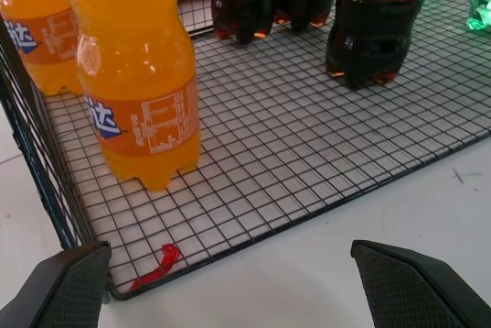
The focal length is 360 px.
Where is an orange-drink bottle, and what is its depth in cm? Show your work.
Location: (140, 83)
Edges: (86, 97), (196, 84)
Apparent span = sqrt((196 - 86)^2 + (97 - 84)^2) = 111 px
True span ≈ 5.7 cm
Depth = focal length * true span / apparent span = 360 * 5.7 / 111 = 18.5 cm
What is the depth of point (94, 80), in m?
0.17
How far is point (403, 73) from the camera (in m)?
0.29
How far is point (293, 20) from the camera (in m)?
0.35
